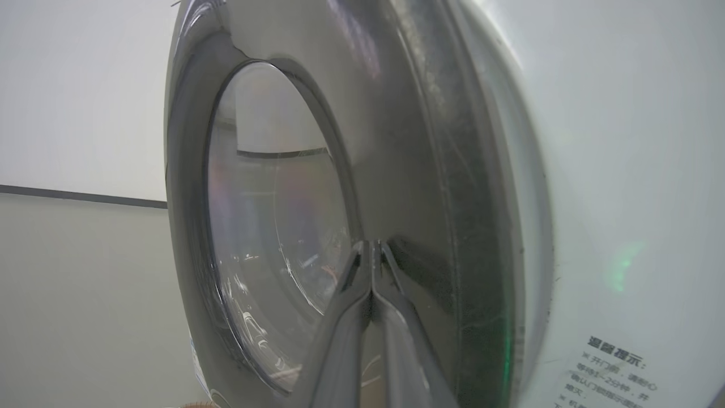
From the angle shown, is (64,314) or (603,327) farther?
(64,314)

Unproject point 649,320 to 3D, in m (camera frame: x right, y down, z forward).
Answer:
(0.087, 0.035, 0.080)

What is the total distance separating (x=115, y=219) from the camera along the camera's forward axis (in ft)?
3.42

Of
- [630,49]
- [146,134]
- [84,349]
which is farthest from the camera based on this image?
[146,134]

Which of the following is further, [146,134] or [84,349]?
[146,134]

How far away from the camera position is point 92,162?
103.0 cm

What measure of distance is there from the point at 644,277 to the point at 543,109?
0.06 metres

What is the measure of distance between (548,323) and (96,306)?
37.11 inches

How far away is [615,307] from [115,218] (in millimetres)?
1420

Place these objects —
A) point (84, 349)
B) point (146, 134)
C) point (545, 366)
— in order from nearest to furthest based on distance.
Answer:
point (545, 366) → point (84, 349) → point (146, 134)

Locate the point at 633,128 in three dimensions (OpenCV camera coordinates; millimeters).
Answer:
(79, -23, 78)

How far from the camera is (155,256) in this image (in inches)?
34.99

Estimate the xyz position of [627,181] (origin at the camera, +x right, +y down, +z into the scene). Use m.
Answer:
(0.079, -0.008, 0.081)

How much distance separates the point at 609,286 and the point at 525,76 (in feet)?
0.24

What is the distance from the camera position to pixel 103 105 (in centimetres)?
102.2

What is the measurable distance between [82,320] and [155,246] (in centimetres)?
36.0

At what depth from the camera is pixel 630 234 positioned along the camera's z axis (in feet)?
0.27

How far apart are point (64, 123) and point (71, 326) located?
78.9 centimetres

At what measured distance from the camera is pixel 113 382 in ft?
1.61

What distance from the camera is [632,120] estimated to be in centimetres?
7.8

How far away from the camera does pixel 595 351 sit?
0.09 metres

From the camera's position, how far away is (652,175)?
77 mm
